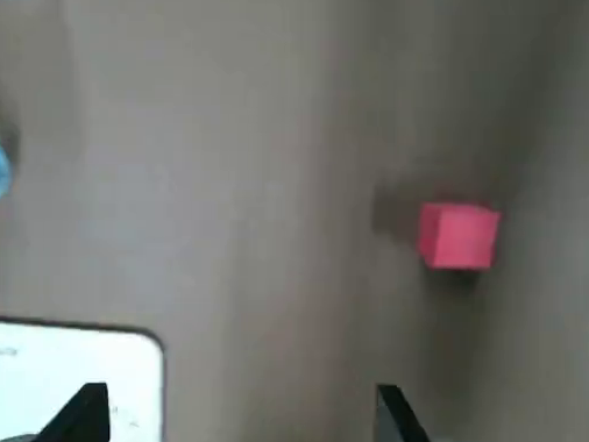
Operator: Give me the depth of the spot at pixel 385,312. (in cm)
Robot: around 56.8 cm
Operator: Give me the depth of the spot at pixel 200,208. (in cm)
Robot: around 52.4 cm
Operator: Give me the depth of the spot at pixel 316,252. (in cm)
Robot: around 54.4 cm
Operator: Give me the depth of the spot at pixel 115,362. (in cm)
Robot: around 56.2 cm
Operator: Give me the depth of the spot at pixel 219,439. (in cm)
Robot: around 60.0 cm
